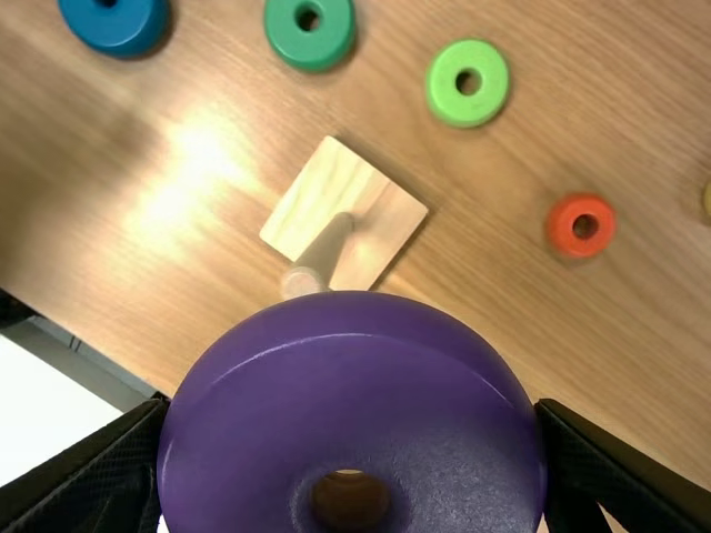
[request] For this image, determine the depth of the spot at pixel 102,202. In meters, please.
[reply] 0.314m
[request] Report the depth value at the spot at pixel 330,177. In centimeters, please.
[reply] 28.6cm
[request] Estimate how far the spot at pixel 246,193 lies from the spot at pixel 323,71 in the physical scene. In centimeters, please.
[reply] 9.9cm
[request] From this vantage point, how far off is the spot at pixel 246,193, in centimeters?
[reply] 30.8cm
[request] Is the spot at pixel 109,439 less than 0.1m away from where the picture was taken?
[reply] Yes
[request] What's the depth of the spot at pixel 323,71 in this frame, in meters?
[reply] 0.288m
